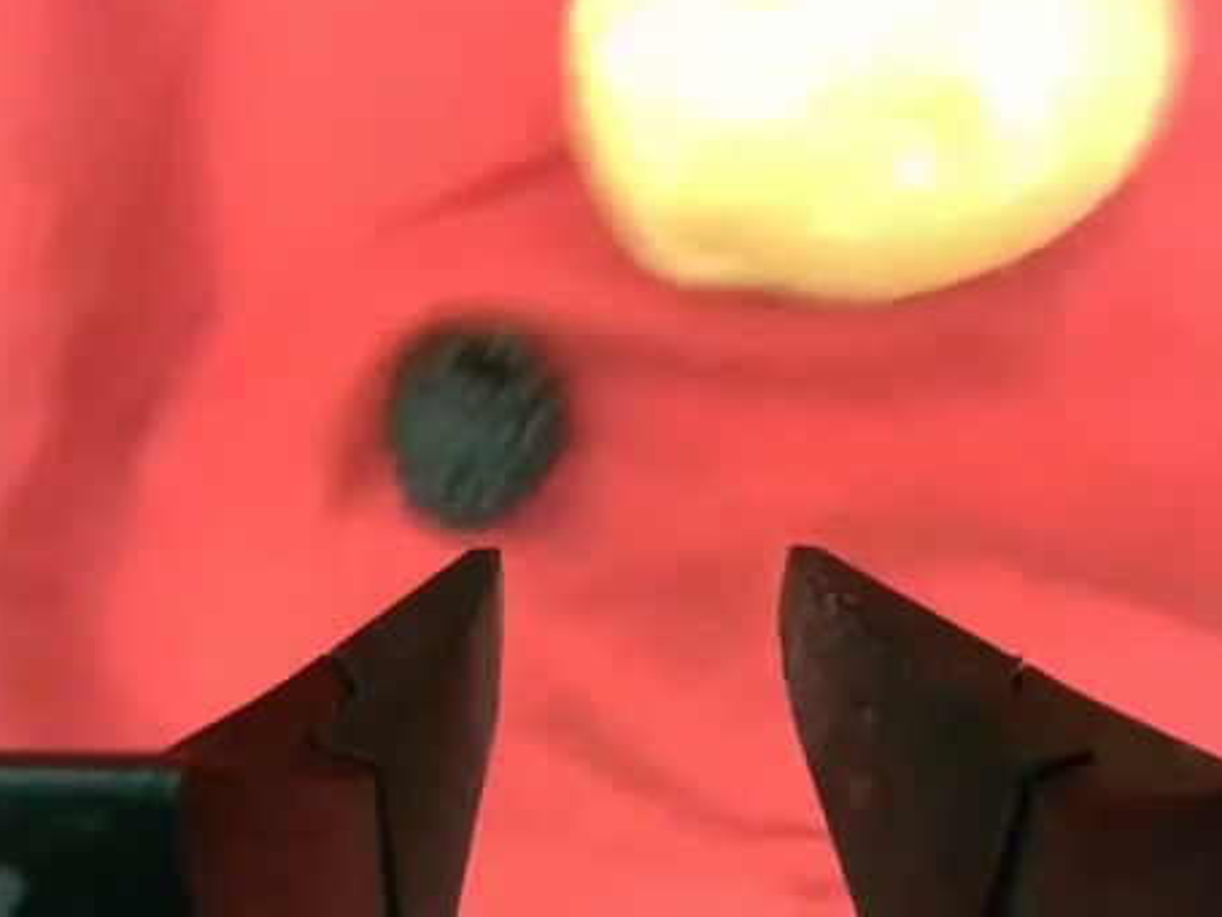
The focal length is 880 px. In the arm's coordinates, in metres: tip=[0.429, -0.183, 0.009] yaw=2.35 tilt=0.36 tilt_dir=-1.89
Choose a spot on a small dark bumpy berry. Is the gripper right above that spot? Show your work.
Small dark bumpy berry: at (478, 427)
Going straight down, the gripper lands at: (642, 578)
Offset right in the image ≈ -0.021 m
Offset up in the image ≈ 0.021 m
Image right, in the arm's axes = (cos(yaw), sin(yaw)) = (cos(2.35), sin(2.35)) = (-0.703, 0.711)
Image up, in the arm's axes = (-sin(yaw), cos(yaw)) = (-0.711, -0.703)
Move = offset right × image right + offset up × image up = -0.021 × (-0.703, 0.711) + 0.021 × (-0.711, -0.703) = (0.000, -0.030) m
Goal = tip + move = (0.429, -0.183) + (0.000, -0.030) = (0.429, -0.213) m
Distance to move = √(0.000² + (-0.030)²) = 0.030 m
Lined up (within 0.02 m)? 0.030 ≥ 0.02, so no
